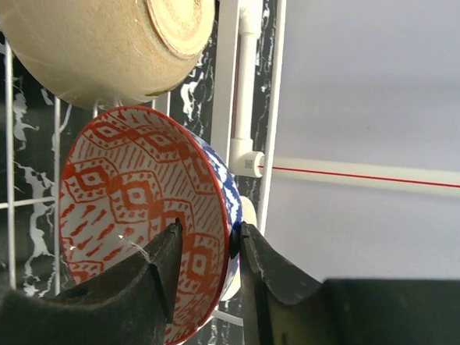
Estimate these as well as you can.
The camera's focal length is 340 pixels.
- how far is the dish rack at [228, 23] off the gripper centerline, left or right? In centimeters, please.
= right by 1.2
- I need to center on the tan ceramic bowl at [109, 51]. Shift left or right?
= left
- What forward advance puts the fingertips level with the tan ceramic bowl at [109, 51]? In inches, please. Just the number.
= 2.4
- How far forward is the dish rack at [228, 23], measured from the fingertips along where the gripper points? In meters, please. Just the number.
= 0.141
